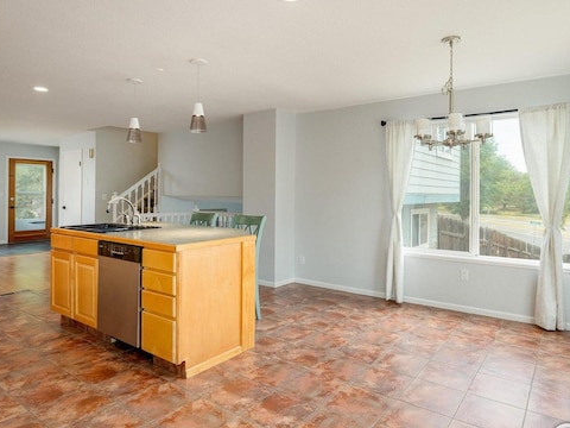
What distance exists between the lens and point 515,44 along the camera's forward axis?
299 cm

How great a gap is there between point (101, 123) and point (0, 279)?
279 centimetres

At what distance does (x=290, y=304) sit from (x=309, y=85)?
2439mm

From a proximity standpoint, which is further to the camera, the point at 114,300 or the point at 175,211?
the point at 175,211

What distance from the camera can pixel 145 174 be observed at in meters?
8.32

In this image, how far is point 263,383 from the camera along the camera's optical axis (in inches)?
104

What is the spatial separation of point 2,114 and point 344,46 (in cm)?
565

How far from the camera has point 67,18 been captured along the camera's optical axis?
2832mm

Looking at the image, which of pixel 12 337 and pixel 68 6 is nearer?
pixel 68 6

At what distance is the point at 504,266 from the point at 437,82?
6.67 ft

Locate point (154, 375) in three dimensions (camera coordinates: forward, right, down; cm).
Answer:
(282, -90, 113)

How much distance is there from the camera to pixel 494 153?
412 centimetres

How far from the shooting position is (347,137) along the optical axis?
5.18 metres

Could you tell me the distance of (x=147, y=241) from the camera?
9.43 ft

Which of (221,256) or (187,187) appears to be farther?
(187,187)

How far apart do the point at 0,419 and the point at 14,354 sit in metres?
1.07

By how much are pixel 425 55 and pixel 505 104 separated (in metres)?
1.32

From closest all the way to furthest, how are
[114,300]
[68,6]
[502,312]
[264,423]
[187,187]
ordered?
[264,423]
[68,6]
[114,300]
[502,312]
[187,187]

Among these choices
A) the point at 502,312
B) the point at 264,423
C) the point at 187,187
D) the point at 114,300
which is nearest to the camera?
the point at 264,423

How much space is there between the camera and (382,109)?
15.9 ft

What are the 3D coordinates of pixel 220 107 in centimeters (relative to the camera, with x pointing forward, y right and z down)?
(543, -85, -141)

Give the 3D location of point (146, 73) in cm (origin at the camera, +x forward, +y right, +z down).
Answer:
(400, -132, -135)

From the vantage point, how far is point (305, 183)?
5596 mm
